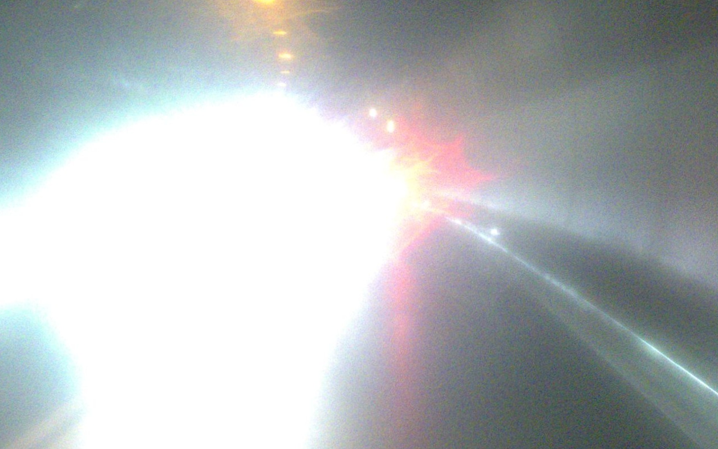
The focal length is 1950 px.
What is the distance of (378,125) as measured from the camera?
2948 centimetres

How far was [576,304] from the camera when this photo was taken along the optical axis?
64.9 ft

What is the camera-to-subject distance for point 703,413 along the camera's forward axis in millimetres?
11573

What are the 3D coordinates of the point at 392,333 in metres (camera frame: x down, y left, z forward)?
(1.64, -0.51, 29.59)

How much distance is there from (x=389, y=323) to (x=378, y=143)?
2.71 metres

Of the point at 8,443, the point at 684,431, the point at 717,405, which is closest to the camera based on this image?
the point at 8,443

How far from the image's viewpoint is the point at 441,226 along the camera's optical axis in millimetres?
29540

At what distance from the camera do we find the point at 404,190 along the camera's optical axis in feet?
97.2

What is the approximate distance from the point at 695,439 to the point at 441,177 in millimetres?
19312

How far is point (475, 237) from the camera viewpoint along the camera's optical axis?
29556 millimetres

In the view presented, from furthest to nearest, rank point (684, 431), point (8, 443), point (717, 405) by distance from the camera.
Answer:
1. point (717, 405)
2. point (684, 431)
3. point (8, 443)

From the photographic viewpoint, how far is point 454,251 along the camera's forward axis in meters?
29.6

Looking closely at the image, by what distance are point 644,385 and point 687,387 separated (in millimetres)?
625

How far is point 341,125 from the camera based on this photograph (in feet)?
97.2

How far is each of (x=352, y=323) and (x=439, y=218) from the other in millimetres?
2063

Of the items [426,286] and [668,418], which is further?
[426,286]

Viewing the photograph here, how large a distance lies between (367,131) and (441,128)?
1.13 meters

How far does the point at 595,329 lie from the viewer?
17.2 m

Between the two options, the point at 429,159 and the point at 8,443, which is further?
the point at 429,159

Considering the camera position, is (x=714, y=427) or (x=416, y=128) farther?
(x=416, y=128)

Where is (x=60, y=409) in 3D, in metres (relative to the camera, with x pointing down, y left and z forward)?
(1.08, 1.75, 11.59)

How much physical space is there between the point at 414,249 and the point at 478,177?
1.44m

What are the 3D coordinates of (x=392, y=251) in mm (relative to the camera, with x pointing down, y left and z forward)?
(413, -501, 29600)
